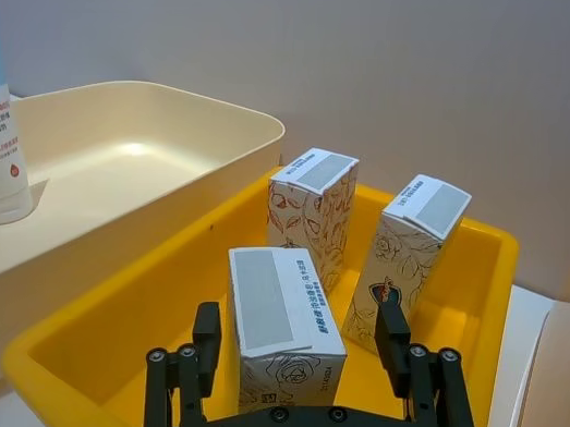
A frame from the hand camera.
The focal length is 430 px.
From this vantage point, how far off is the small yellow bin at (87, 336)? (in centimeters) 19.7
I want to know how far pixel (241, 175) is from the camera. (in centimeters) 34.2
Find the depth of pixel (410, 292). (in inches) 9.2
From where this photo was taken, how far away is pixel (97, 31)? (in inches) 20.6
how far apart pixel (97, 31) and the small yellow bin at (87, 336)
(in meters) 0.453
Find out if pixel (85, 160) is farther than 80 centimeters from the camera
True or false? false
